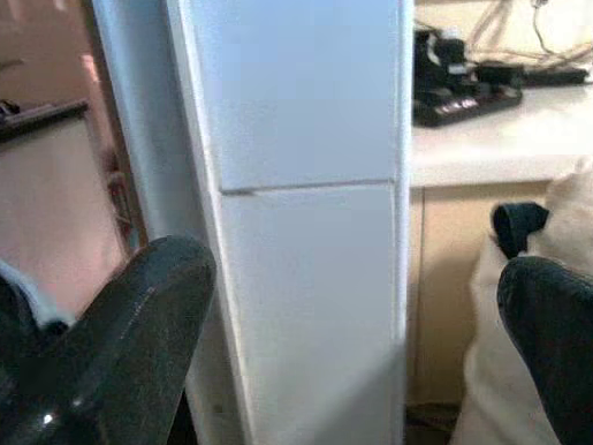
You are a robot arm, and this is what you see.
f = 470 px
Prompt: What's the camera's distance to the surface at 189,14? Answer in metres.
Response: Approximately 0.266 metres.

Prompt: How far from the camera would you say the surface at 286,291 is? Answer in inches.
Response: It's about 13.6 inches away.

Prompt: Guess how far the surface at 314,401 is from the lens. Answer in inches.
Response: 15.4 inches or so.

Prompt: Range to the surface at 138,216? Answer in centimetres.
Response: 32.0 centimetres or so.

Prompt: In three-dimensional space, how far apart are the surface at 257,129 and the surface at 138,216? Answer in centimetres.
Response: They're about 10.1 centimetres apart.

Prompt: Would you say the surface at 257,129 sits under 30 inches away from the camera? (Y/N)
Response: Y

